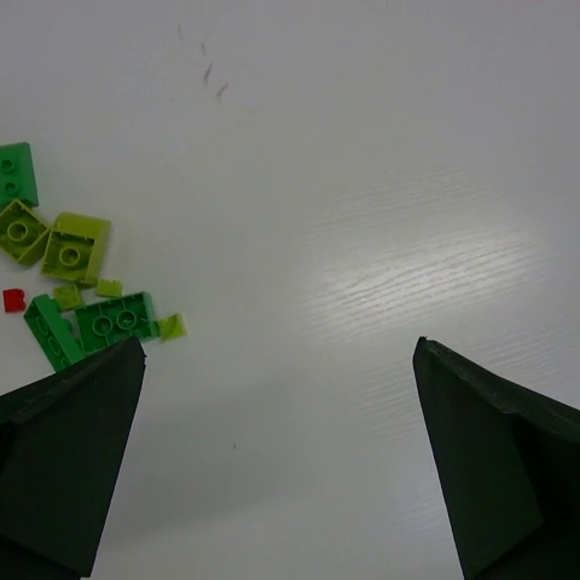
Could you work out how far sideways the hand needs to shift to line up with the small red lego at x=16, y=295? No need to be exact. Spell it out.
Nineteen centimetres to the left
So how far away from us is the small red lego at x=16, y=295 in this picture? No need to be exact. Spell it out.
Thirty-two centimetres
